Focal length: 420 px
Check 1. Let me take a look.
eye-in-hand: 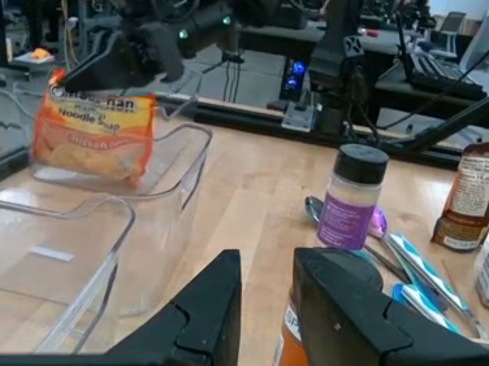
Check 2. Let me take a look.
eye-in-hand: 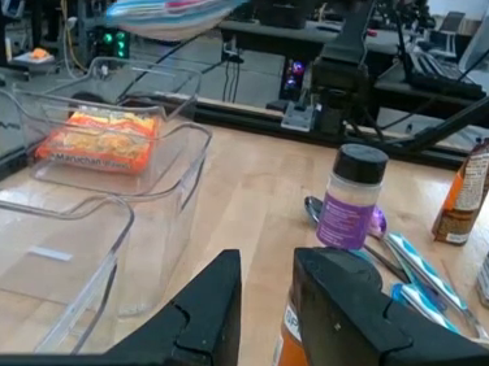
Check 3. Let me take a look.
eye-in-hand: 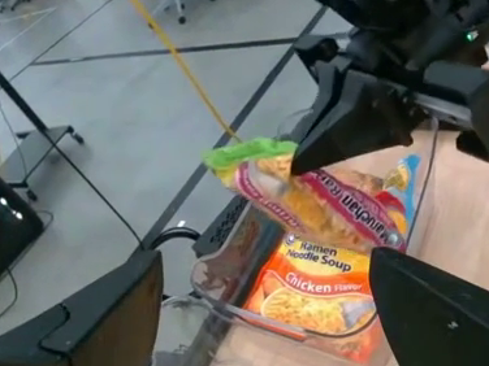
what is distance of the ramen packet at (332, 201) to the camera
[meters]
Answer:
about 0.319 metres
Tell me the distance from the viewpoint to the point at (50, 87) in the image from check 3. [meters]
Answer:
about 3.952 metres
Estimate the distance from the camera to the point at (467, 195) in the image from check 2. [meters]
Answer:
about 0.448 metres
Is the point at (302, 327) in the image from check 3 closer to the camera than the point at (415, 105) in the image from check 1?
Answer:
yep
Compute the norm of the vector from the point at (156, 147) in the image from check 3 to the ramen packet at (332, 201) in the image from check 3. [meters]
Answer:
about 2.241 metres
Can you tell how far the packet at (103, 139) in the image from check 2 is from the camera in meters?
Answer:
about 0.439 metres
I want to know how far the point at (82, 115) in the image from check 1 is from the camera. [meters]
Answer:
about 0.419 metres
